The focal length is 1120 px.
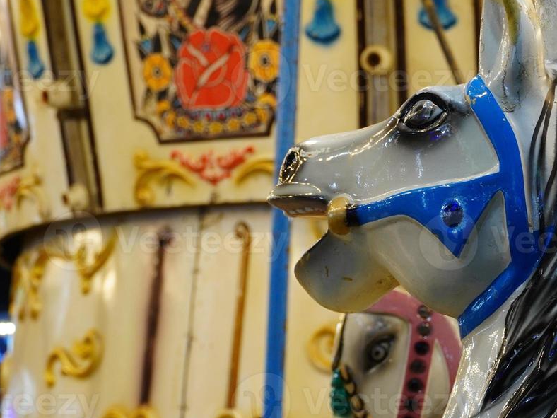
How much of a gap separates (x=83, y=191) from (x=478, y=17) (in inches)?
53.6

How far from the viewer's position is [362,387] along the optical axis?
1.85m

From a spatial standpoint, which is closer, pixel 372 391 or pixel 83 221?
pixel 372 391

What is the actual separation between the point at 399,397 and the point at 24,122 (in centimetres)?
242

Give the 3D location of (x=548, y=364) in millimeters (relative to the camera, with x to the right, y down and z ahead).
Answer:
(201, 116, 829)

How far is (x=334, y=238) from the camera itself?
101cm

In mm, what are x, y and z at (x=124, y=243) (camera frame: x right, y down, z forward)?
(-499, 112, 3647)

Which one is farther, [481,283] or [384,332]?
[384,332]

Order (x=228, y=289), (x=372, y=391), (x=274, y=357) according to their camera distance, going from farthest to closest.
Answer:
(x=228, y=289) → (x=274, y=357) → (x=372, y=391)

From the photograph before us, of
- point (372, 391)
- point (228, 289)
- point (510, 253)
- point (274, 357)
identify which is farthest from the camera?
point (228, 289)

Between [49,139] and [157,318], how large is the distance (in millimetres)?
730

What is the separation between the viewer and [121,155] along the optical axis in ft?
11.9

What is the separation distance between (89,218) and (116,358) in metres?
0.48

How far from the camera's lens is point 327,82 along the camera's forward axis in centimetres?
333

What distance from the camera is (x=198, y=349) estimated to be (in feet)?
11.3

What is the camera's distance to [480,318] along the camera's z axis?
0.90m

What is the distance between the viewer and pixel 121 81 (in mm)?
3641

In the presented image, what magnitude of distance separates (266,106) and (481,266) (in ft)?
8.48

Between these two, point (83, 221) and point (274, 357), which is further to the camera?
point (83, 221)

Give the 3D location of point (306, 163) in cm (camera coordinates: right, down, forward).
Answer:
(2, -4, 100)

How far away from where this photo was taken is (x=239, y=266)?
11.3 ft

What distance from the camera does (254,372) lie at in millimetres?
3353

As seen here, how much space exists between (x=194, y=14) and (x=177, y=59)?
0.15 meters
